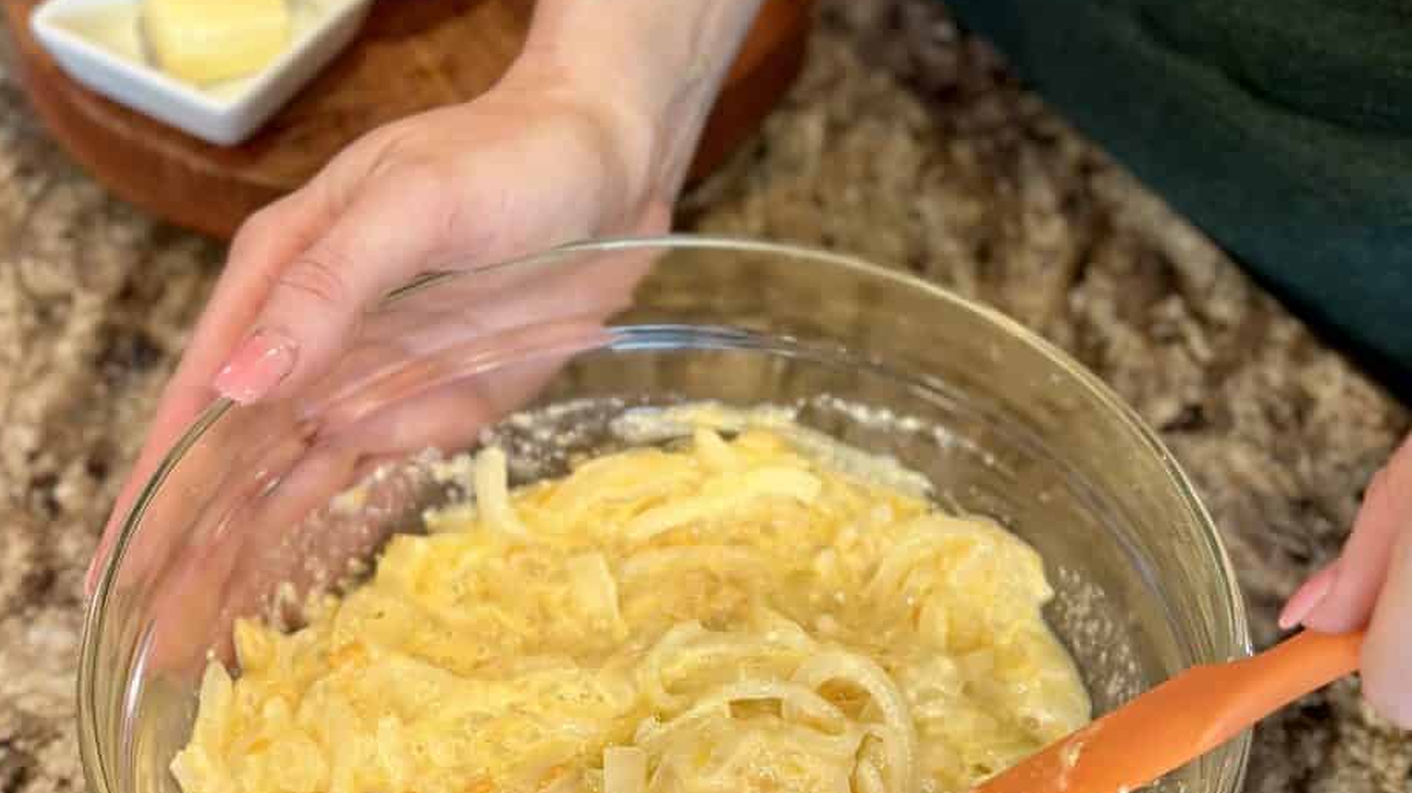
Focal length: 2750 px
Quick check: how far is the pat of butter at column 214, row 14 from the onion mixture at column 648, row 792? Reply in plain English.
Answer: The segment joining the pat of butter at column 214, row 14 and the onion mixture at column 648, row 792 has a length of 317 millimeters.
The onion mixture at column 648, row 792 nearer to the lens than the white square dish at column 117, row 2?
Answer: Yes
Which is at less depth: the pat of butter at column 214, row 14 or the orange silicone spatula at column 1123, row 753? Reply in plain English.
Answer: Comparing the pat of butter at column 214, row 14 and the orange silicone spatula at column 1123, row 753, the smaller distance from the camera belongs to the orange silicone spatula.
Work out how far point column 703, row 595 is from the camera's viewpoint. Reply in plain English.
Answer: The range from the camera to point column 703, row 595 is 689 millimeters.
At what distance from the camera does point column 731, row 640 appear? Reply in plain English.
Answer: Along the camera's viewing axis, point column 731, row 640 is 662 millimeters out.
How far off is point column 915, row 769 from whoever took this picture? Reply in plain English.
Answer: Measured from the camera, point column 915, row 769 is 640 millimeters away.
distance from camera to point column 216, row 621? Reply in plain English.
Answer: Relative to the camera, point column 216, row 621 sits at a depth of 681 millimeters.
